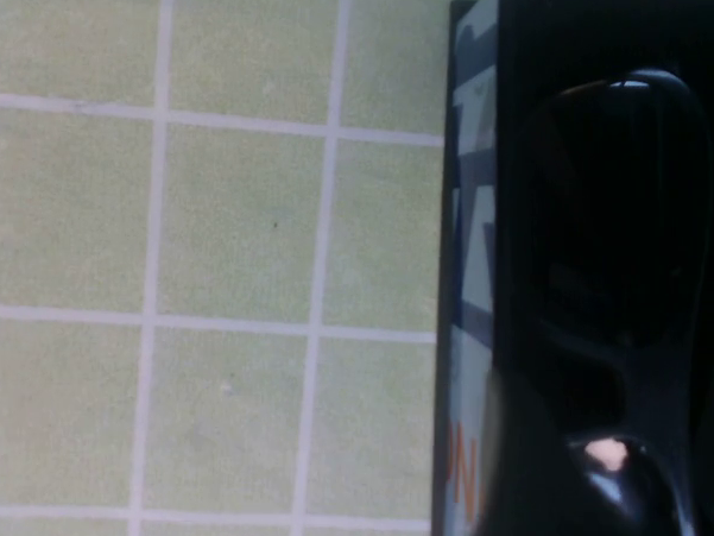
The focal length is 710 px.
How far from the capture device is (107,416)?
0.173m

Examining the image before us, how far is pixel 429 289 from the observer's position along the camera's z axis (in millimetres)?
179

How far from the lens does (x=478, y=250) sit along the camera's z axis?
154 mm

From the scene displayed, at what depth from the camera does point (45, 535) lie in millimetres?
174

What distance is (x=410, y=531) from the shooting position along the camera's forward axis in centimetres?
18.4

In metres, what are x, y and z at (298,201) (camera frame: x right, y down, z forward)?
(-0.014, -0.016, 0.173)

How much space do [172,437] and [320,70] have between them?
0.096 metres

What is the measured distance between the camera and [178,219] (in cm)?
17.0

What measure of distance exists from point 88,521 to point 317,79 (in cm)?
12.1

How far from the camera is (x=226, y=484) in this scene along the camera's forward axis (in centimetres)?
17.8

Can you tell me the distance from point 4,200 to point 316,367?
0.273ft

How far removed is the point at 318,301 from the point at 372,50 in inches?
2.42

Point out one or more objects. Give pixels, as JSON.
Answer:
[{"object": "printed wall", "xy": [473, 287]}, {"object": "black glasses", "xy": [623, 226]}]

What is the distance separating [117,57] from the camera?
0.166 m

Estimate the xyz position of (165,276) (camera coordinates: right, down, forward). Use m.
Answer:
(-0.046, 0.002, 0.171)
